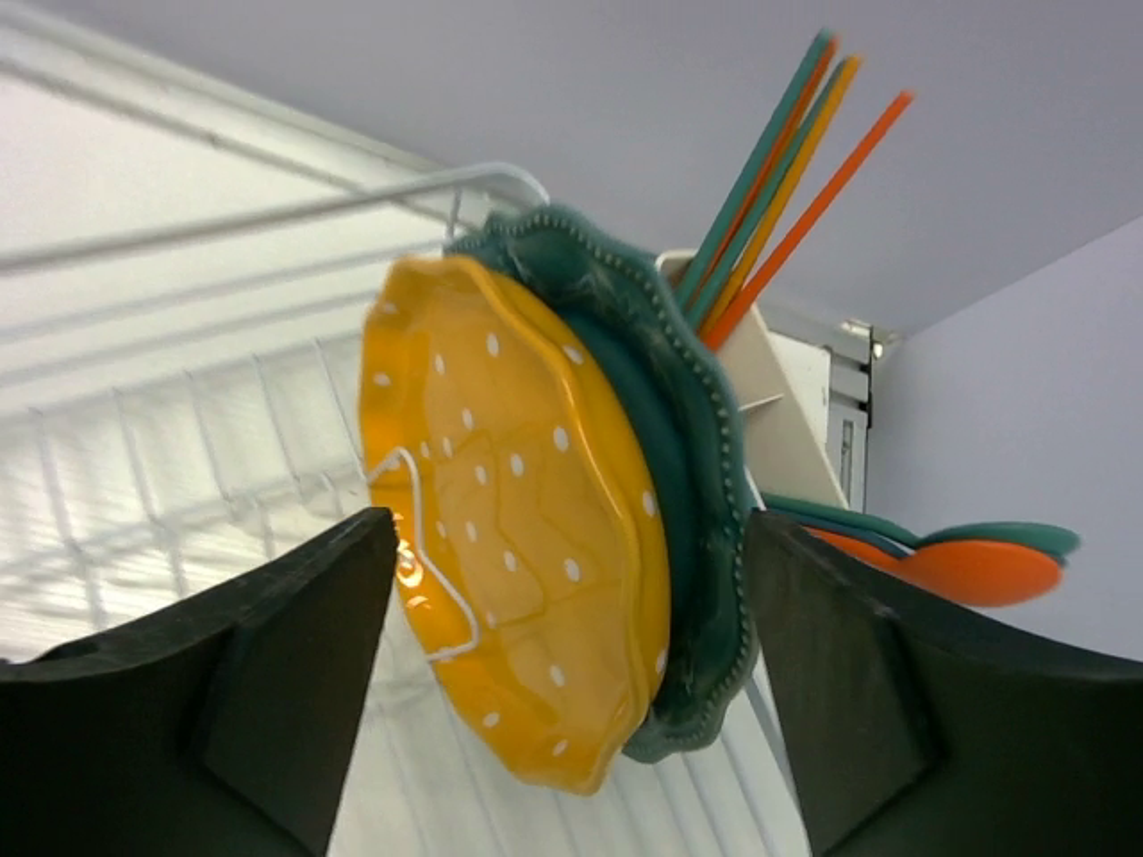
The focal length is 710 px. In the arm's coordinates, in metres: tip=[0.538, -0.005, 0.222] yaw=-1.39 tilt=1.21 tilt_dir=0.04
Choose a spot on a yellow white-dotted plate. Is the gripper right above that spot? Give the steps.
Yellow white-dotted plate: pixel (518, 536)
Where the gripper would land: (442, 593)
Offset right in the picture: about 0.016 m
Offset up in the picture: about 0.013 m
Picture right, in the arm's axes = (cos(yaw), sin(yaw)) = (cos(-1.39), sin(-1.39)) = (0.180, -0.984)
Picture up, in the arm's axes = (-sin(yaw), cos(yaw)) = (0.984, 0.180)
Move = offset right * picture right + offset up * picture up = 0.016 * (0.180, -0.984) + 0.013 * (0.984, 0.180) = (0.016, -0.013) m
Target = tip + move = (0.538, -0.005) + (0.016, -0.013) = (0.554, -0.018) m
Length of the move = sqrt(0.016^2 + (-0.013)^2) = 0.021 m
Lined up (within 0.02 m)? 0.021 >= 0.02, so no
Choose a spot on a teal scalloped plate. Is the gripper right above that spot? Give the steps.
Teal scalloped plate: pixel (706, 482)
Where the gripper would land: (442, 593)
Offset right in the picture: about 0.051 m
Offset up in the picture: about 0.019 m
Picture right, in the arm's axes = (cos(yaw), sin(yaw)) = (cos(-1.39), sin(-1.39)) = (0.180, -0.984)
Picture up, in the arm's axes = (-sin(yaw), cos(yaw)) = (0.984, 0.180)
Move = offset right * picture right + offset up * picture up = 0.051 * (0.180, -0.984) + 0.019 * (0.984, 0.180) = (0.028, -0.047) m
Target = tip + move = (0.538, -0.005) + (0.028, -0.047) = (0.566, -0.052) m
Length of the move = sqrt(0.028^2 + (-0.047)^2) = 0.055 m
Lined up (within 0.02 m)? 0.055 >= 0.02, so no
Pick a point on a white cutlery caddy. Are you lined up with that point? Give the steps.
White cutlery caddy: pixel (786, 411)
Where the gripper would land: (442, 593)
Offset right in the picture: about 0.120 m
Offset up in the picture: about 0.067 m
Picture right, in the arm's axes = (cos(yaw), sin(yaw)) = (cos(-1.39), sin(-1.39)) = (0.180, -0.984)
Picture up, in the arm's axes = (-sin(yaw), cos(yaw)) = (0.984, 0.180)
Move = offset right * picture right + offset up * picture up = 0.120 * (0.180, -0.984) + 0.067 * (0.984, 0.180) = (0.088, -0.106) m
Target = tip + move = (0.538, -0.005) + (0.088, -0.106) = (0.626, -0.111) m
Length of the move = sqrt(0.088^2 + (-0.106)^2) = 0.138 m
Lined up (within 0.02 m)? 0.138 >= 0.02, so no
